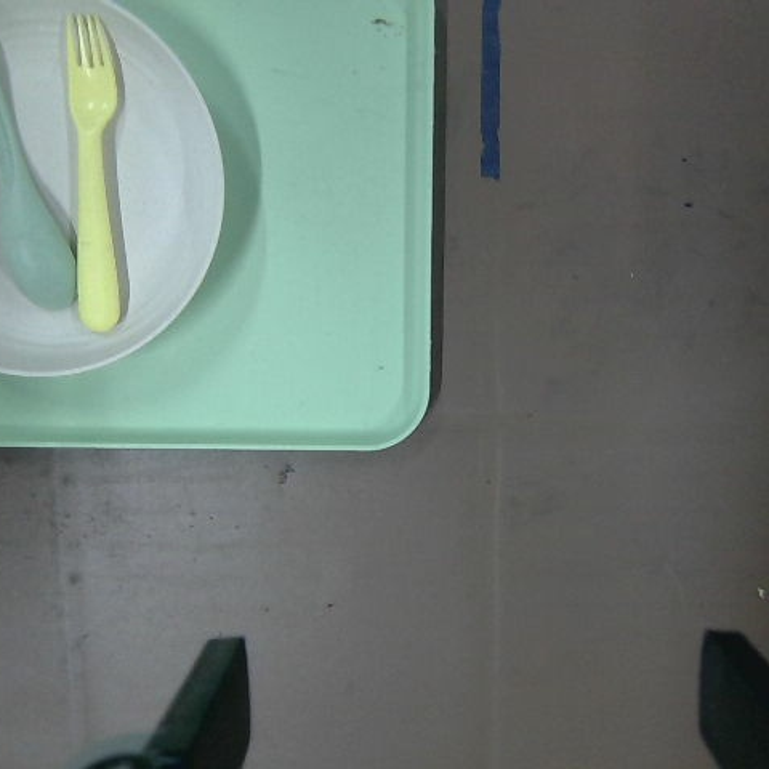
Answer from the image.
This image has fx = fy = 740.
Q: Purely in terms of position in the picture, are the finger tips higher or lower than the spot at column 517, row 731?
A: higher
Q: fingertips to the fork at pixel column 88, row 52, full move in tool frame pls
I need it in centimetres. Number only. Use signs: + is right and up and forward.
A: [-18.3, +20.7, +24.5]
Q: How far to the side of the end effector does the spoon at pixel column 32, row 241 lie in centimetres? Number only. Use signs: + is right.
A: -21.9
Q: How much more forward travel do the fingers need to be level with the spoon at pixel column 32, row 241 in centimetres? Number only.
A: 24.9
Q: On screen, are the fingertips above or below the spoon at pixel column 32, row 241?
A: below
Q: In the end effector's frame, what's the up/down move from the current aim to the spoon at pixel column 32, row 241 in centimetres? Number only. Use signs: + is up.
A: +11.1
